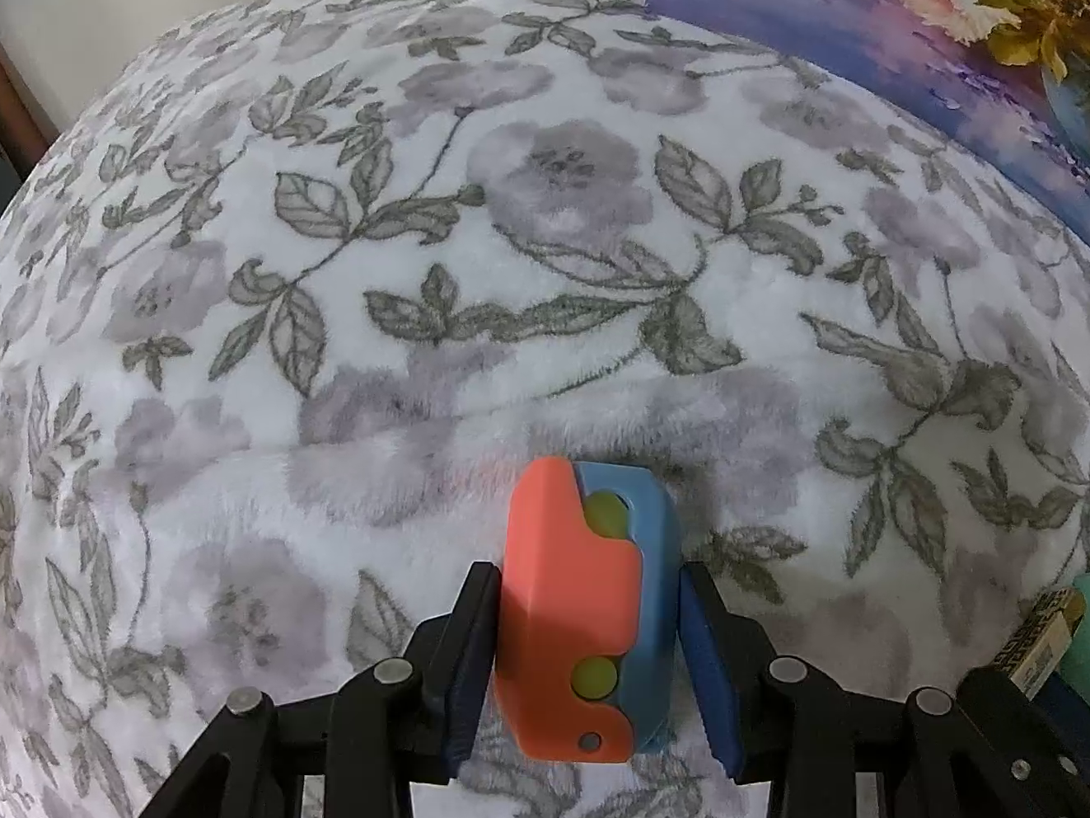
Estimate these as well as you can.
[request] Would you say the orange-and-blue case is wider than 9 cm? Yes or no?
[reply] No
